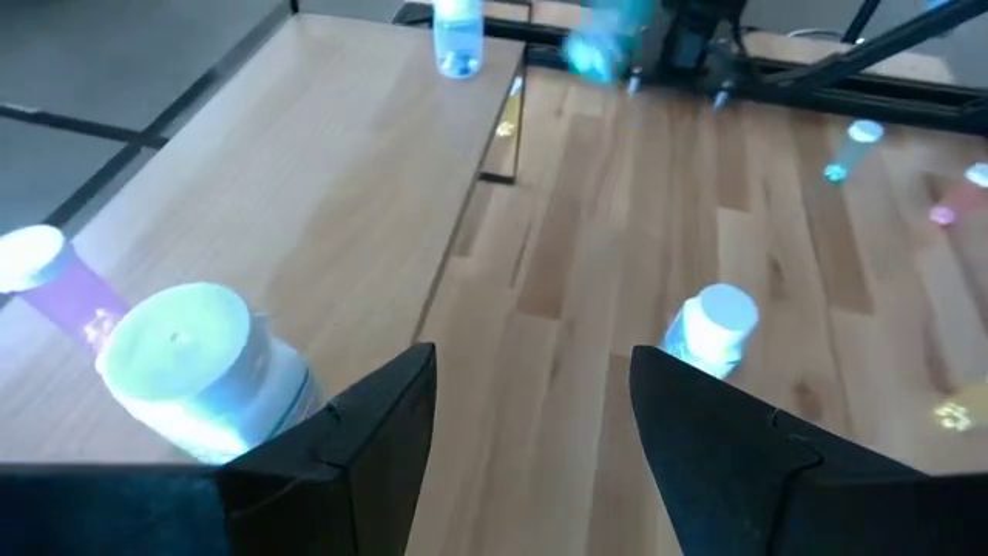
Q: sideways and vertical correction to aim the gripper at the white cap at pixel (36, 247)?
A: 18.2 cm to the left, then 0.5 cm up.
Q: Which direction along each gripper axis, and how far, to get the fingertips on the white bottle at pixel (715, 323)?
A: 13.0 cm to the right, then 7.9 cm down, then 19.7 cm forward.
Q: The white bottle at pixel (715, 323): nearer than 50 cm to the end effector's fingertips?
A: Yes.
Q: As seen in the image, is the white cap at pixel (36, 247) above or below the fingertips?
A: Above.
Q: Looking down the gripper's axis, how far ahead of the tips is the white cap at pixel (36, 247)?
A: Approx. 8.0 cm.
